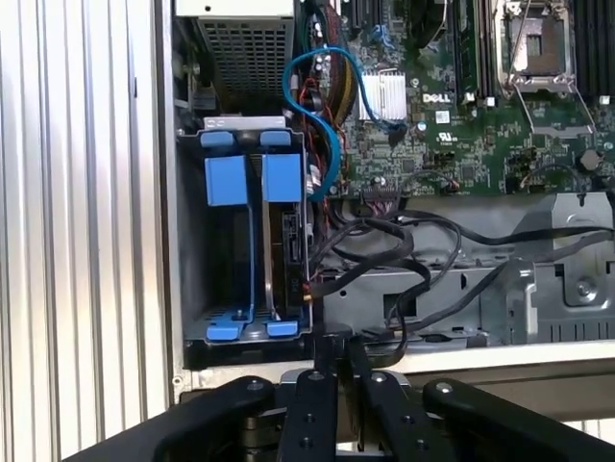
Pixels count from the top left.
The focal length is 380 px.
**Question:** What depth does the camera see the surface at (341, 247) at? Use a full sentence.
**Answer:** From where the picture was taken, the surface at (341, 247) is about 14.2 in away.

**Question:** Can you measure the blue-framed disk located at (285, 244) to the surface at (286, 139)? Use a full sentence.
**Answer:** Between the blue-framed disk located at (285, 244) and the surface at (286, 139), the distance is 2.3 in.

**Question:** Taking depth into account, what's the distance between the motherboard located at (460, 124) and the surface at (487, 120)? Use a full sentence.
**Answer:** The distance of the motherboard located at (460, 124) from the surface at (487, 120) is about 1.1 in.

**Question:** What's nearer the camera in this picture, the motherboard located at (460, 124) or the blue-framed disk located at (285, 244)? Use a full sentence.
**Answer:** The nearer to the camera, of the motherboard located at (460, 124) and the blue-framed disk located at (285, 244), is the blue-framed disk.

